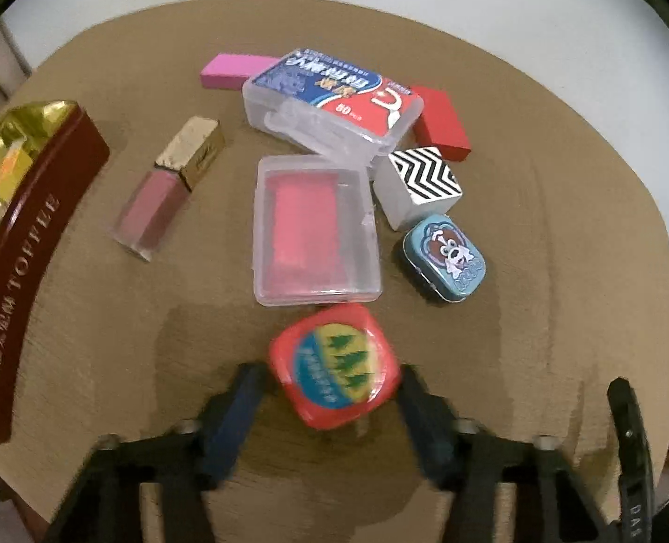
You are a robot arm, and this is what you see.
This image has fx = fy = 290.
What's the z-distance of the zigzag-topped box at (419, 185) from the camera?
0.119 m or so.
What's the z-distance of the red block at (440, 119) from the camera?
0.154 m or so.
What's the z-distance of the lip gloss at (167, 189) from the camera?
0.117 m or so.
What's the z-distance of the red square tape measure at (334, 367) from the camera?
0.094 m or so.
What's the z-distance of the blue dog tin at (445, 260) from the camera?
0.118 m or so.
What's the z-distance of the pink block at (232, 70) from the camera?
0.150 m or so.
